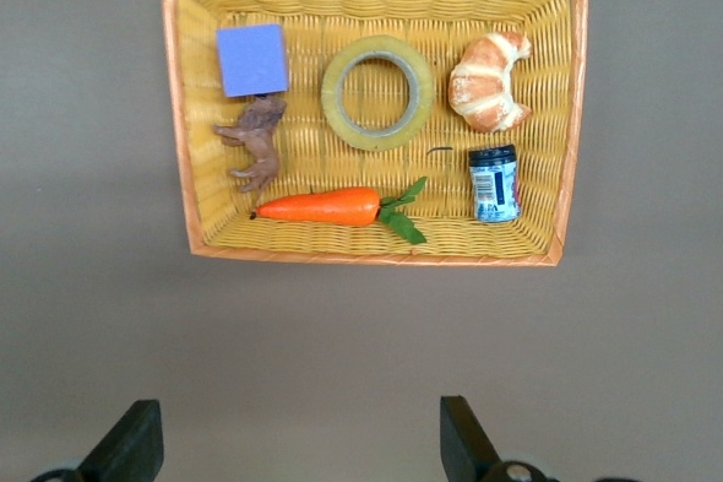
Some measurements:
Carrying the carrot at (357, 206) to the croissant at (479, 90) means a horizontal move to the right in the frame.
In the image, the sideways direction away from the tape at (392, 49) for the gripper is left.
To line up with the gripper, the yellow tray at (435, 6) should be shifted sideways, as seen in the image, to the left.
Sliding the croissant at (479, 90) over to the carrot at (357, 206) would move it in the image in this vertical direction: down.
